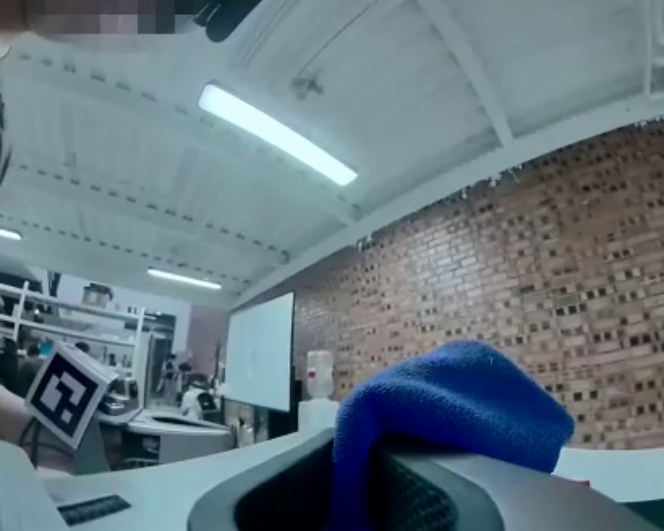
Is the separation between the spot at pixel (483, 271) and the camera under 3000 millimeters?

Yes.

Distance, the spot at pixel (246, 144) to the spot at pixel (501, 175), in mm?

2502 millimeters.

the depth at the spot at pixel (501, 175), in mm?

1908 millimeters.

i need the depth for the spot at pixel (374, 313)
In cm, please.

249 centimeters.

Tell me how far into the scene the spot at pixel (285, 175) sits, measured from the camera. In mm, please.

2814 millimeters.

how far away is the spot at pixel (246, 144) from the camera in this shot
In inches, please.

98 inches.

